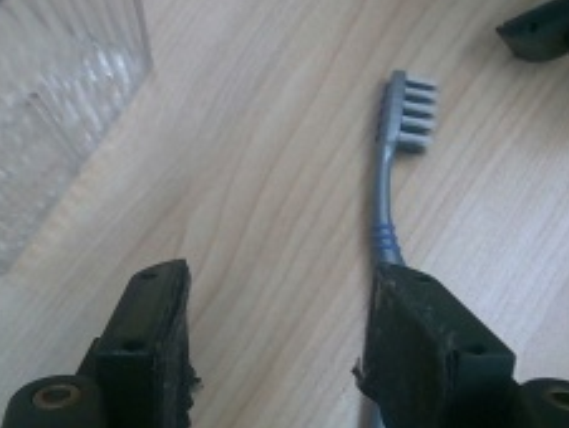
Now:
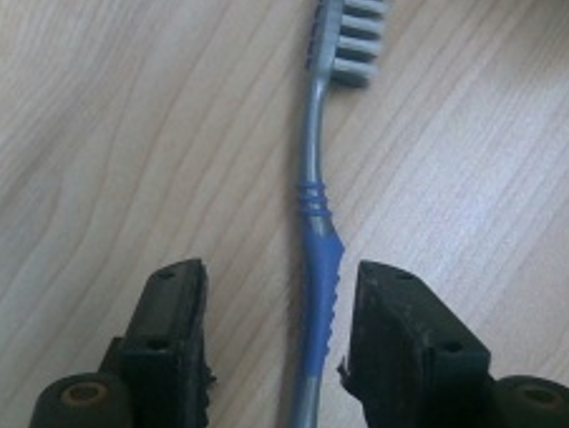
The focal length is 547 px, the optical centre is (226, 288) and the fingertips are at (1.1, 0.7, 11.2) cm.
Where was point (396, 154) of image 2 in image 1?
[449, 205]
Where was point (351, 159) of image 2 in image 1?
[413, 209]
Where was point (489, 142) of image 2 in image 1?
[524, 195]
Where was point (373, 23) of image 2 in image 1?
[427, 107]
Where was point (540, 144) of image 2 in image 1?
[565, 196]
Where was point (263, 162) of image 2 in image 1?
[343, 211]
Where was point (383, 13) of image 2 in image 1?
[435, 99]
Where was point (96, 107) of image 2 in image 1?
[214, 170]
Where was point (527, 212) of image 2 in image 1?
[560, 250]
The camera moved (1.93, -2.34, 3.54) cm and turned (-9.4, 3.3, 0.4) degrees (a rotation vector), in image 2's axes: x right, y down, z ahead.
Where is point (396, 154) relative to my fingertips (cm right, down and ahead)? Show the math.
Same point in image 1: (449, 205)
Lens distortion: small
With the camera's turn undone = (449, 205) rotated by (9.4, -3.3, -0.4) degrees = (420, 111)
Parallax in y = 111 - 154 = -43 px
Pixels from centre = 111 - 288 = -177 px
Depth = (focal length * move down - pixels from centre * move ahead) / parallax = (547 * (-2.34) - (-177) * 3.54) / (-43) = (-1279.98 - (-626.58)) / (-43) = -653.4 / (-43) = 15.2 cm
Right of the camera = (x - centre x) * depth / focal length = (396 - 226) * 15.2 / 547 = 4.7 cm
Down from the camera = (y - centre y) * depth / focal length = (154 - 288) * 15.2 / 547 = -3.7 cm
Offset = (right, down, depth) - fingertips = (4.7, -3.7, 15.2) - (1.1, 0.7, 11.2) = (3.6, -4.4, 4.0) cm
Would the fingertips close on that exact spot? no
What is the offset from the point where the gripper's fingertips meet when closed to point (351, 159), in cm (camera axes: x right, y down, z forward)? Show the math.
Same point in image 1: (413, 209)
Lens distortion: small
With the camera's turn undone = (413, 209) rotated by (9.4, -3.3, -0.4) degrees = (384, 115)
Parallax in y = 115 - 159 = -44 px
Pixels from centre = 115 - 288 = -173 px
Depth = (focal length * move down - pixels from centre * move ahead) / parallax = (547 * (-2.34) - (-173) * 3.54) / (-44) = (-1279.98 - (-612.42)) / (-44) = -667.56 / (-44) = 15.2 cm
Right of the camera = (x - centre x) * depth / focal length = (351 - 226) * 15.2 / 547 = 3.5 cm
Down from the camera = (y - centre y) * depth / focal length = (159 - 288) * 15.2 / 547 = -3.6 cm
Offset = (right, down, depth) - fingertips = (3.5, -3.6, 15.2) - (1.1, 0.7, 11.2) = (2.4, -4.3, 4.0) cm
Would the fingertips close on that exact spot? no
